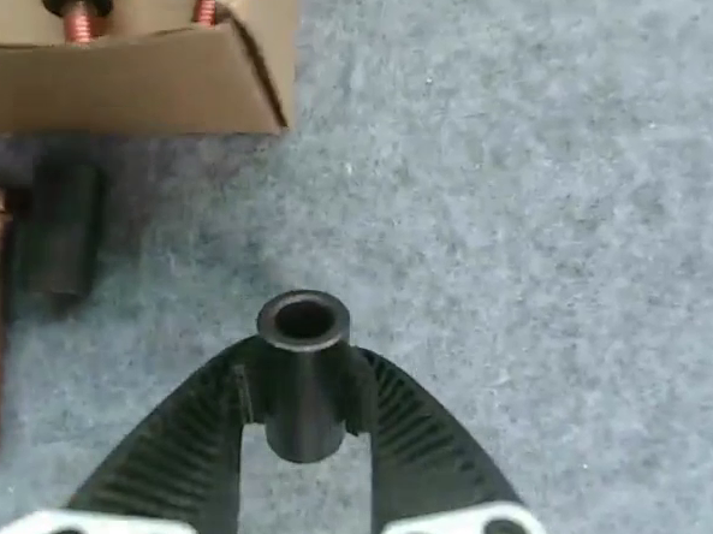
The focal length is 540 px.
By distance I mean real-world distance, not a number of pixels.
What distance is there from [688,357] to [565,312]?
3.7 cm

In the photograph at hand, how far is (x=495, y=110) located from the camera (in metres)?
0.160

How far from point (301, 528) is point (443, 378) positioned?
0.058 meters

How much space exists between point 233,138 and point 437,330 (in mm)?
83

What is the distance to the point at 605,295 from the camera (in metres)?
0.156

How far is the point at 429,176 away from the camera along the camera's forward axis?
160mm

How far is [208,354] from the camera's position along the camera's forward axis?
160 millimetres

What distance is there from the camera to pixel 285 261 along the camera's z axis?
160mm

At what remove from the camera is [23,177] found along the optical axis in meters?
0.166

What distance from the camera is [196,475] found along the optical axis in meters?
0.088

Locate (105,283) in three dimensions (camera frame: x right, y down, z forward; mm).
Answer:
(-74, 5, 162)

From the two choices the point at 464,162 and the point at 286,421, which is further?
the point at 464,162

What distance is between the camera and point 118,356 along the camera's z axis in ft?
0.527

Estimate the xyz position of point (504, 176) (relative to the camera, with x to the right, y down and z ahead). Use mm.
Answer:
(44, -27, 159)

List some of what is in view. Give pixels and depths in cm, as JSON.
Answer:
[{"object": "black sleeve", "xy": [302, 355], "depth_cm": 10.5}]

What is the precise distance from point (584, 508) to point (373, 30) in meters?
0.152
